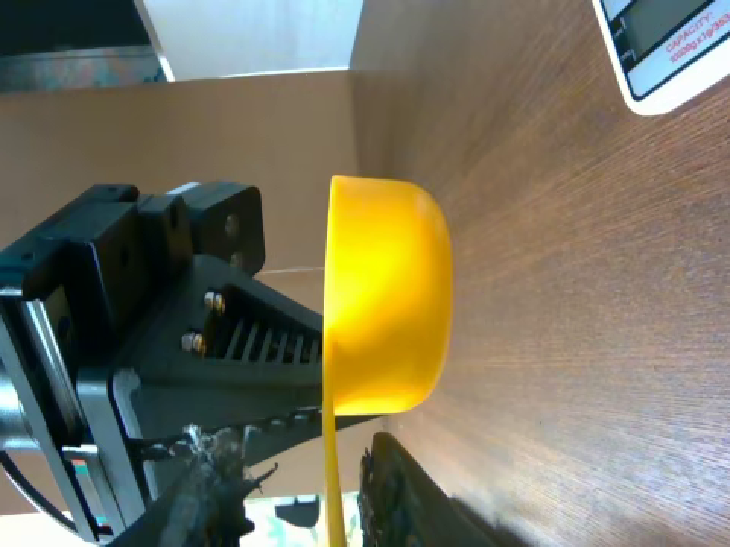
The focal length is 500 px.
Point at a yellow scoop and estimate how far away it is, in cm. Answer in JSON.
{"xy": [390, 248], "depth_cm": 11.0}
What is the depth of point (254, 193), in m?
0.221
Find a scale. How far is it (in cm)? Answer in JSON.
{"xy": [680, 43], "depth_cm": 18.4}
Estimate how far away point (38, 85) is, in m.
1.067
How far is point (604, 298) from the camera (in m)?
0.262
